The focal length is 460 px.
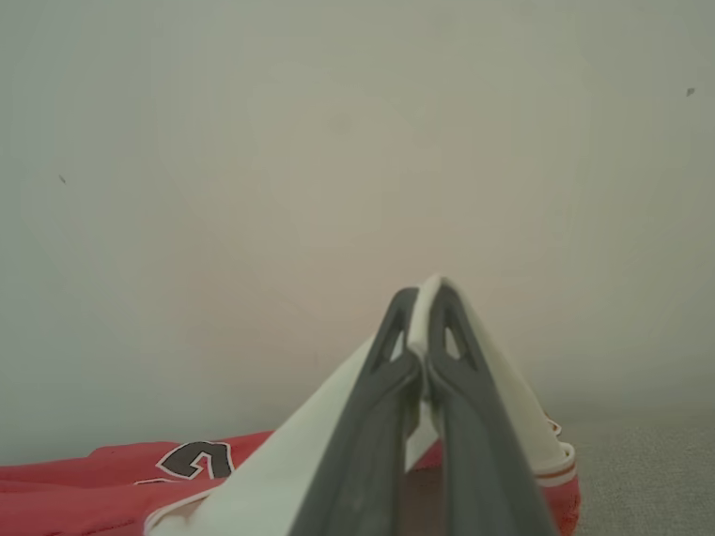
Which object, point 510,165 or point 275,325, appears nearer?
point 510,165

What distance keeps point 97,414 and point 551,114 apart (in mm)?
653

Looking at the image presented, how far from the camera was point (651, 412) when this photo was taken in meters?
0.405

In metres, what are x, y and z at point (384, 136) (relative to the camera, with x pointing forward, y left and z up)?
(0.414, -0.025, 0.115)

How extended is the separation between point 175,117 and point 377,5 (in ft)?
0.715

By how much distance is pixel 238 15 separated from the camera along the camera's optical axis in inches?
16.70

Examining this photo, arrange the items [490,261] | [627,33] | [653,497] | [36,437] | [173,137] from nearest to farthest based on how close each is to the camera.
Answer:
[653,497] → [627,33] → [490,261] → [173,137] → [36,437]

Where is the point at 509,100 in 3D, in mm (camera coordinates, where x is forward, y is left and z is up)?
(368, -124, 137)

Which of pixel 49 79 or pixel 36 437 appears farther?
pixel 36 437

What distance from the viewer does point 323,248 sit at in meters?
0.469

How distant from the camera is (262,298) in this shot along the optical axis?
0.511 m

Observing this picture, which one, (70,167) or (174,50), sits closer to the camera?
(174,50)

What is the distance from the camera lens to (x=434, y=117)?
0.394 metres

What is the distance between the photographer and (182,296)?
0.545 metres

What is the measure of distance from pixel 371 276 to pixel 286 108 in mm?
169

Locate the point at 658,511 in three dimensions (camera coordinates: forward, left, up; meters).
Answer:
(0.252, -0.185, -0.152)

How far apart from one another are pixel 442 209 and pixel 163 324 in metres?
0.351

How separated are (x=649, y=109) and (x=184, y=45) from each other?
40.0 centimetres

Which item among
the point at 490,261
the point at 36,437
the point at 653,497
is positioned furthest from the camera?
the point at 36,437

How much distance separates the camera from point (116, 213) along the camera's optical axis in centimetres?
53.7

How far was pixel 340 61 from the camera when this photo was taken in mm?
406

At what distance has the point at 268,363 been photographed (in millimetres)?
538

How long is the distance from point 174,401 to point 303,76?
415mm
